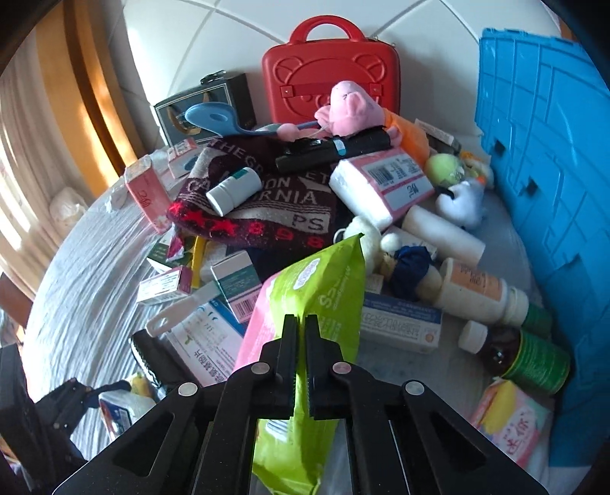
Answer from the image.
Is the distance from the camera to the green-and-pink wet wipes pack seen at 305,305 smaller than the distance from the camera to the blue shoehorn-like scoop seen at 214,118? yep
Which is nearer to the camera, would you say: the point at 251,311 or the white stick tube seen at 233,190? point at 251,311
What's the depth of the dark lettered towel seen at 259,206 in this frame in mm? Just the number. 250
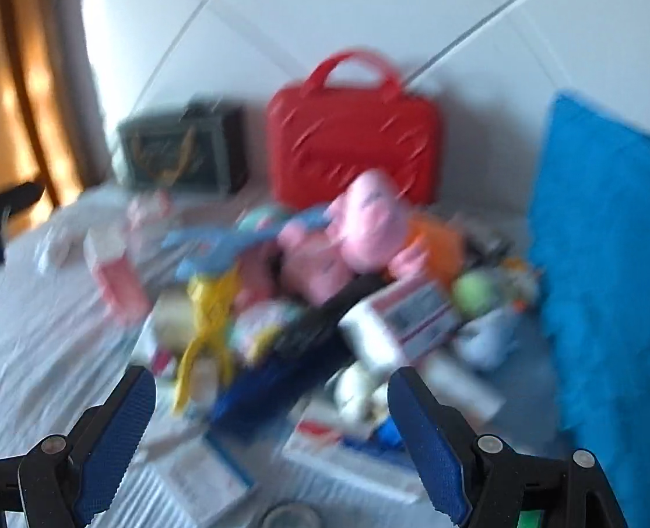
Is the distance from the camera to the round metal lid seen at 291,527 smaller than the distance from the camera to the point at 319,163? yep
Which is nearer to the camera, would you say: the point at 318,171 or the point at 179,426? point at 179,426
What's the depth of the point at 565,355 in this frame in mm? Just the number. 358
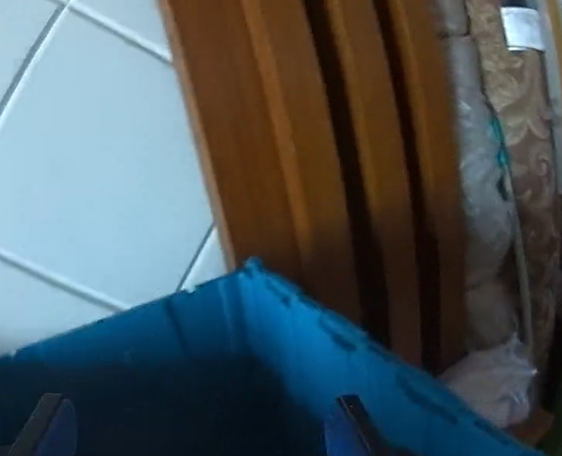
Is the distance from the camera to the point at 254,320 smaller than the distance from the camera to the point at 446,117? yep
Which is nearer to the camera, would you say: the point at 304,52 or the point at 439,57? point at 304,52
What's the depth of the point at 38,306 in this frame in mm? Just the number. 722
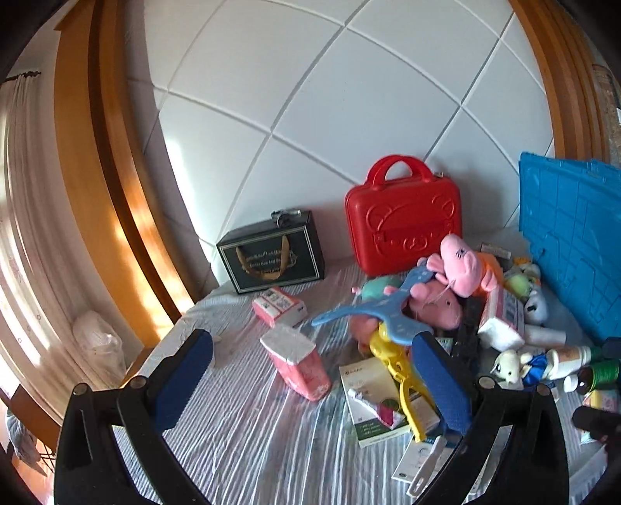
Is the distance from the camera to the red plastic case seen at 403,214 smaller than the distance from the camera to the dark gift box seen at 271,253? yep
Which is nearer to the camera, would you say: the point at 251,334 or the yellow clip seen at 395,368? yellow clip seen at 395,368
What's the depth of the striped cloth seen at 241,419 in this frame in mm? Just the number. 337
